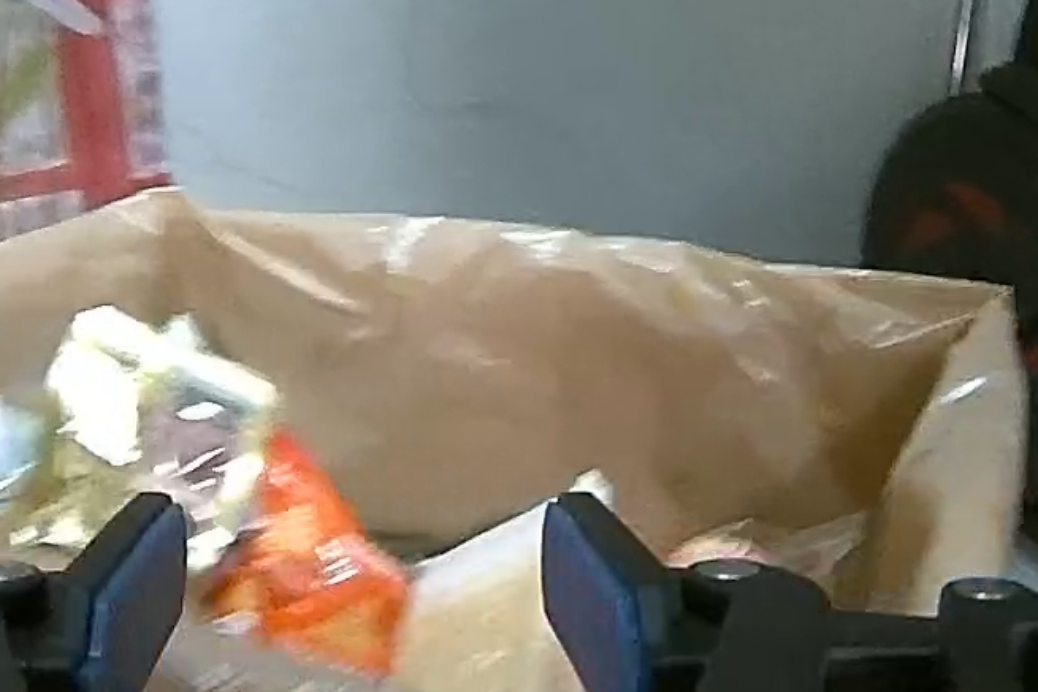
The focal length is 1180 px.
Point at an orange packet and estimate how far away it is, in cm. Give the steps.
Pixel: (311, 561)
Edges: (249, 524), (409, 598)
Apparent size = sqrt((409 - 249)**2 + (598 - 524)**2) = 176 px
Real size ~ 4.6 cm
Depth = focal length * real size / apparent size = 1180 * 4.6 / 176 = 30.8 cm
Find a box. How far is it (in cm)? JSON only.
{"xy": [969, 450], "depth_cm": 22.0}
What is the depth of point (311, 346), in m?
0.40
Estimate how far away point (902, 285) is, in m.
0.30
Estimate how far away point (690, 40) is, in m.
1.38
